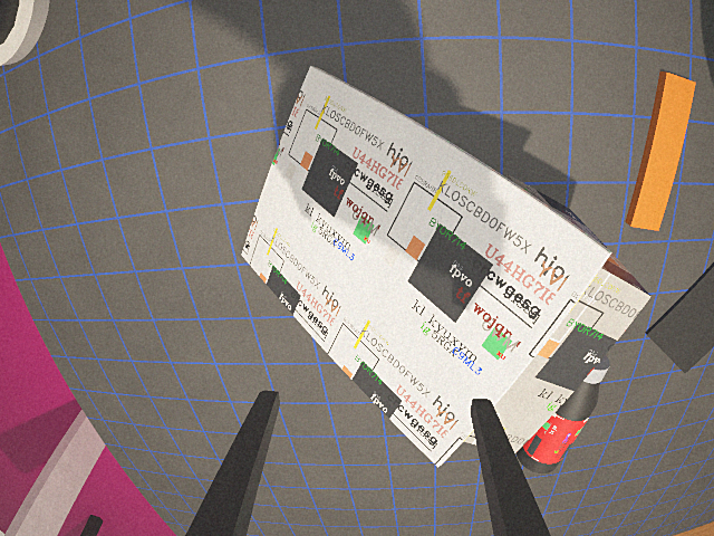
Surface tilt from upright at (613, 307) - 90°
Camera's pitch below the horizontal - 62°
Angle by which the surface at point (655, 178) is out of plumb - 90°
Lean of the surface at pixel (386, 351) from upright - 50°
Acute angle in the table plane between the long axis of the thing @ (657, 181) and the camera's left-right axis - 87°
